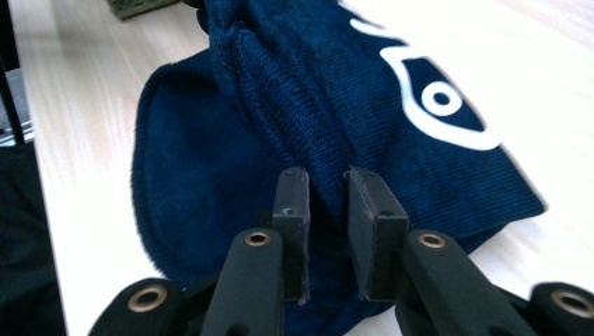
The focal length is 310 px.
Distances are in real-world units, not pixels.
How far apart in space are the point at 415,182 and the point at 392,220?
0.208ft

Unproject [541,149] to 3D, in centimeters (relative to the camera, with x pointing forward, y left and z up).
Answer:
(19.3, -15.6, 1.2)

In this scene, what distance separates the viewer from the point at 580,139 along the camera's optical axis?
19.5 centimetres

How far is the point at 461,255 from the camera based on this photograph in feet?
0.206

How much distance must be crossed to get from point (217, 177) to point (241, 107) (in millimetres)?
67

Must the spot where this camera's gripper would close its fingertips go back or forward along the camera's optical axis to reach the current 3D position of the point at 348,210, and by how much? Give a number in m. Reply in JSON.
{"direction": "back", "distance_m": 0.018}

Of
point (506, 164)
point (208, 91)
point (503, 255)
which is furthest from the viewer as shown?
point (208, 91)

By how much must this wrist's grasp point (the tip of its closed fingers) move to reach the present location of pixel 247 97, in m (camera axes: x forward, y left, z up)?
(0.005, 0.028, 0.034)

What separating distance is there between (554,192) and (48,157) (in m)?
0.328

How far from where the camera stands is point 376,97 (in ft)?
0.404

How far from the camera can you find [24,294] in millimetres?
224

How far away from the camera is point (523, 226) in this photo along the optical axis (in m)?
0.168

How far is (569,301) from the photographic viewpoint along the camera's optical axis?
0.177 feet

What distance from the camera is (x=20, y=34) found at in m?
0.298

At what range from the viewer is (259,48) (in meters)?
0.120

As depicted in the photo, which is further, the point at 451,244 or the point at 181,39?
the point at 181,39

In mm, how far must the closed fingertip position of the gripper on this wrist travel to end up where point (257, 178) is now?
69

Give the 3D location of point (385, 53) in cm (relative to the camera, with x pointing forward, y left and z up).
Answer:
(14.4, -4.2, 5.4)

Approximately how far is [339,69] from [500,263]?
0.431 feet

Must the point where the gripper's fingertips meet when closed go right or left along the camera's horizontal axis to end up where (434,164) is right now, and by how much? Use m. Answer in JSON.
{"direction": "right", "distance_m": 0.051}

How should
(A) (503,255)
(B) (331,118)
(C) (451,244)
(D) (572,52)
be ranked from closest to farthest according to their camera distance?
(C) (451,244), (B) (331,118), (A) (503,255), (D) (572,52)

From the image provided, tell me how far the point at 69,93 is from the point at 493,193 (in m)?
0.303

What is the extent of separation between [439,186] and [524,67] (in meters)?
0.176

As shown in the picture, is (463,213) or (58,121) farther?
(58,121)

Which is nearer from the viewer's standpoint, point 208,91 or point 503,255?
point 503,255

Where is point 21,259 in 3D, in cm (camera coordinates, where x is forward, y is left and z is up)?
(24.5, 22.2, -7.4)

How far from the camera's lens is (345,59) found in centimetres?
13.4
